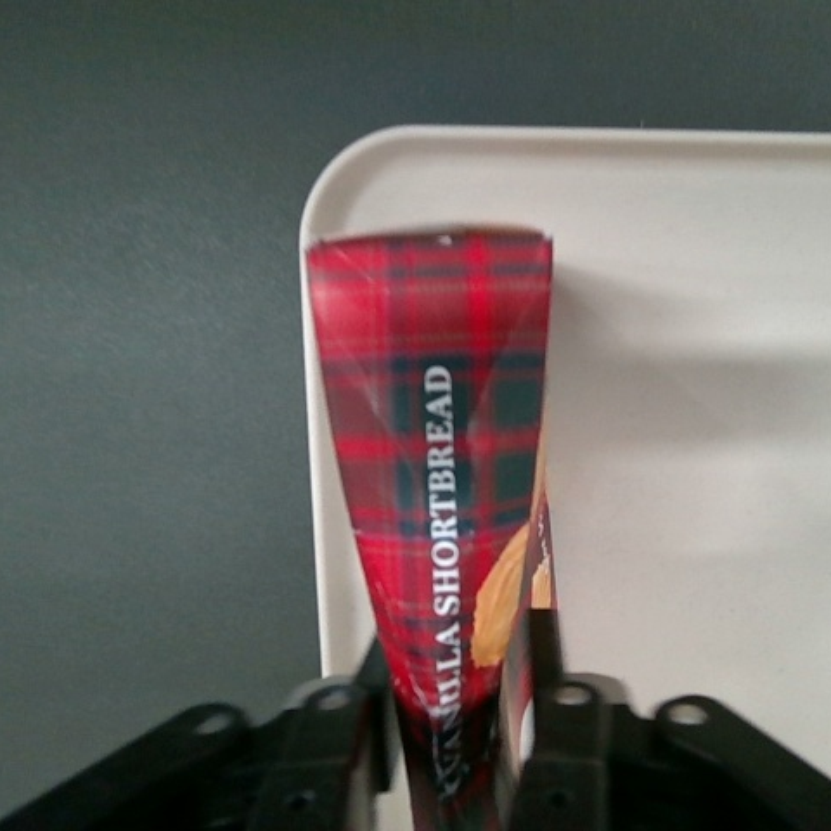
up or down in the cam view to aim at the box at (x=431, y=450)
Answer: Up.
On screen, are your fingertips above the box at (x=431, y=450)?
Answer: No.
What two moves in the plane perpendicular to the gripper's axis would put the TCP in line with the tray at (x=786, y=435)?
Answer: 103 millimeters to the right, 38 millimeters up.
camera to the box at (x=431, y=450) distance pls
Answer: 101 millimeters.
